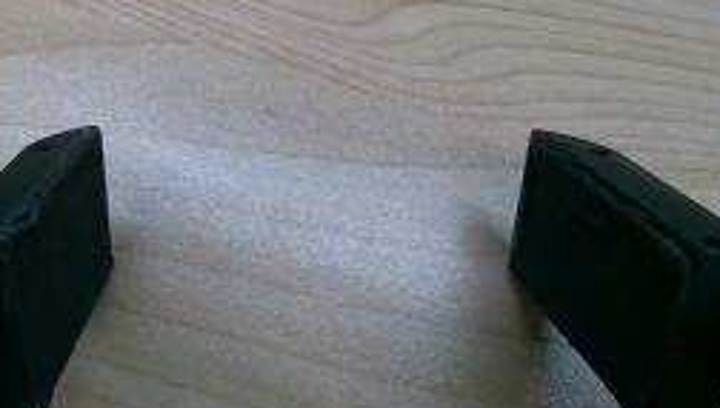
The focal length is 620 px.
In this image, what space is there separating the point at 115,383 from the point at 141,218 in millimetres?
28

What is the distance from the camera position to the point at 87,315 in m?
0.082

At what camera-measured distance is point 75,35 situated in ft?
0.391

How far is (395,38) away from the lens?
131mm

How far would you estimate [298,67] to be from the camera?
125 millimetres

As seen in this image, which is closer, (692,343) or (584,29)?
(692,343)

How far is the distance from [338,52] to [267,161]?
1.14 inches

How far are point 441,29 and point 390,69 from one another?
0.052 feet

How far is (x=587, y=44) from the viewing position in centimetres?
13.8

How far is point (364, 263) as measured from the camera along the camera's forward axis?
0.112 meters

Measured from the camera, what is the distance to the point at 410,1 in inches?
5.33

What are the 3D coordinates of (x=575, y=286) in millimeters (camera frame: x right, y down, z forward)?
(28, 11, 89)

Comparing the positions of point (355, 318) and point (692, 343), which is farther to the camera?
point (355, 318)

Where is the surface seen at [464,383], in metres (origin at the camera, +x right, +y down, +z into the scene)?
(0.016, 0.029, 0.107)

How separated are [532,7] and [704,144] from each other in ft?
0.142

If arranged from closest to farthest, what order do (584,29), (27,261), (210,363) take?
(27,261) < (210,363) < (584,29)

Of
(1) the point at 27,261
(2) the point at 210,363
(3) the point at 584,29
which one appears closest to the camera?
(1) the point at 27,261

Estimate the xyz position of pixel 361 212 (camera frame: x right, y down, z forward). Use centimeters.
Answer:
(0.0, 0.1, 11.5)

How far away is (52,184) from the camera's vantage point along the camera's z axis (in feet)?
0.234

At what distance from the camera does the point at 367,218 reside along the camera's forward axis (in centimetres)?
11.5

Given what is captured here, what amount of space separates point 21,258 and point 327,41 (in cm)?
8.3

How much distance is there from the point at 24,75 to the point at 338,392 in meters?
0.085
